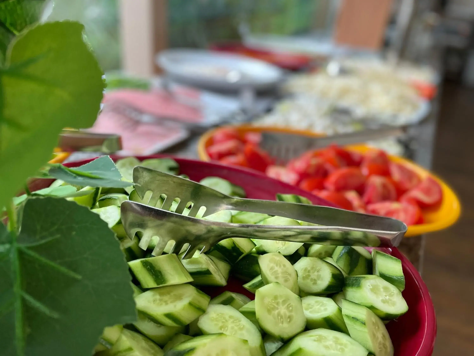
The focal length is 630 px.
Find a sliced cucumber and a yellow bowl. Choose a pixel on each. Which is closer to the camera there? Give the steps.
Sliced cucumber: at (173, 304), depth ≈ 37.4 cm
Yellow bowl: at (429, 216), depth ≈ 68.8 cm
Compare the depths: 37.4 < 68.8
Answer: sliced cucumber
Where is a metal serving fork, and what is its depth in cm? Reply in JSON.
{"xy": [220, 230], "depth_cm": 40.0}
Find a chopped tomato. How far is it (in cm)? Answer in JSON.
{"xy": [396, 211], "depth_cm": 66.2}
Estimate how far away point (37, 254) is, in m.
0.315
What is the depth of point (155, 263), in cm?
37.9
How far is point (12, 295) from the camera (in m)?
0.312
